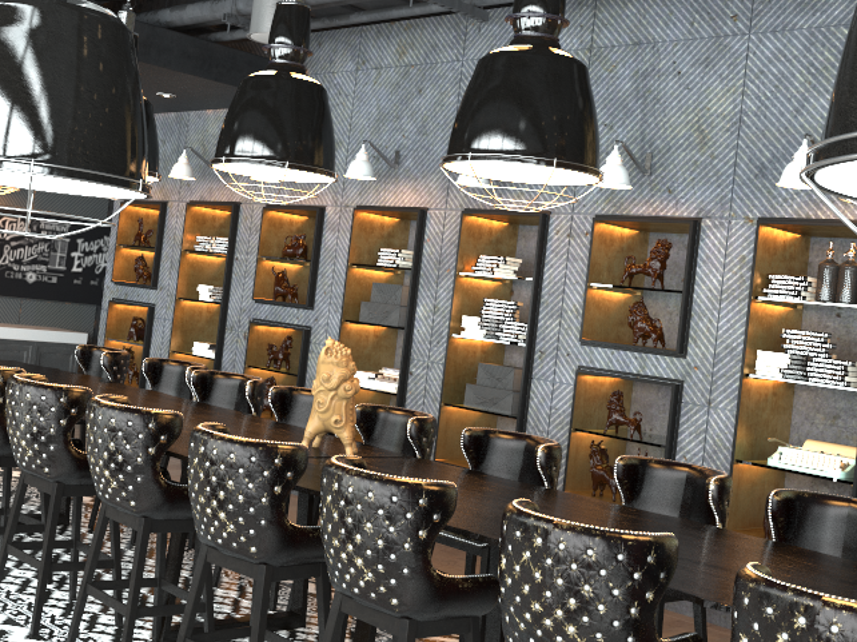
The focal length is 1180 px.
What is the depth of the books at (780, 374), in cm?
678.6
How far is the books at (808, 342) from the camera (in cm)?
669.5
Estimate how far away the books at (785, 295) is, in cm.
681.1
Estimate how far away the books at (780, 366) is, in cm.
678.3
